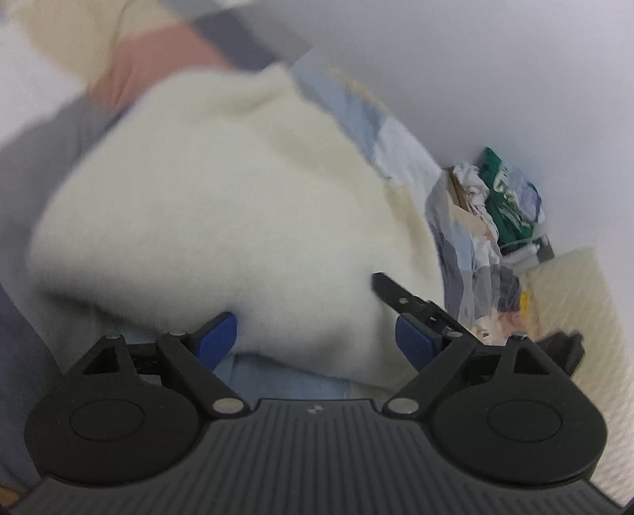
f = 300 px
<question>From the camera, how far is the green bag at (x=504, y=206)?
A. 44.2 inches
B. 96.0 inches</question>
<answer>A</answer>
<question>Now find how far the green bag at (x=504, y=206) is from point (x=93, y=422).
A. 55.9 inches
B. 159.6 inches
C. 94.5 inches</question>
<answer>A</answer>
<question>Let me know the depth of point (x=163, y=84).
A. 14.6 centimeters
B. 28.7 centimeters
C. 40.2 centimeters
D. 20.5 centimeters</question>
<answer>D</answer>
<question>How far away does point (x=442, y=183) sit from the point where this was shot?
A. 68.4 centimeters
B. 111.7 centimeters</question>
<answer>A</answer>
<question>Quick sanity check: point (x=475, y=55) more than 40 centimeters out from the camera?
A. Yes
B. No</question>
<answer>A</answer>
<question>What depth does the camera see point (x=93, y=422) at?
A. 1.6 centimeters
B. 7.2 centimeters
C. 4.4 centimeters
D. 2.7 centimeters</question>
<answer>C</answer>
